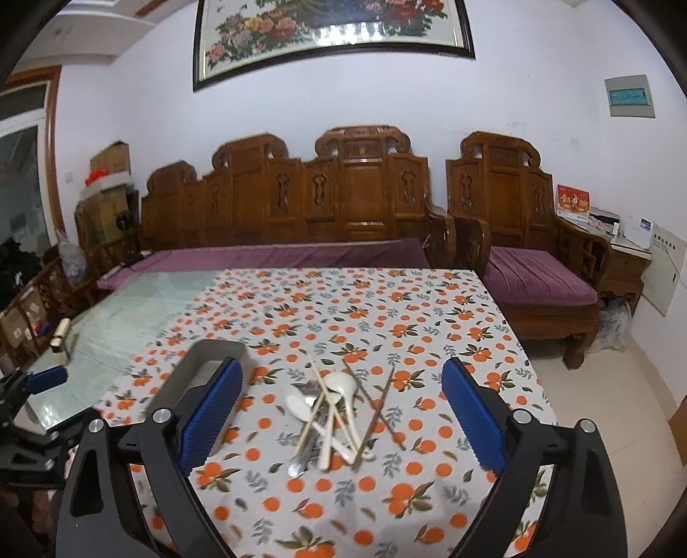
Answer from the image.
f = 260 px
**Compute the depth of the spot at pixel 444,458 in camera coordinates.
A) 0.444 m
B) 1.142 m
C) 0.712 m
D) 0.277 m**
D

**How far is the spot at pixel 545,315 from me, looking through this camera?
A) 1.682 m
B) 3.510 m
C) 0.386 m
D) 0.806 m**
D

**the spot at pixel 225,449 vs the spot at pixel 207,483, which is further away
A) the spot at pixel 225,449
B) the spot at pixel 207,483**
A

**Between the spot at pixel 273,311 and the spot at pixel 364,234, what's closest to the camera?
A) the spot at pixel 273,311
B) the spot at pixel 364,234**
A

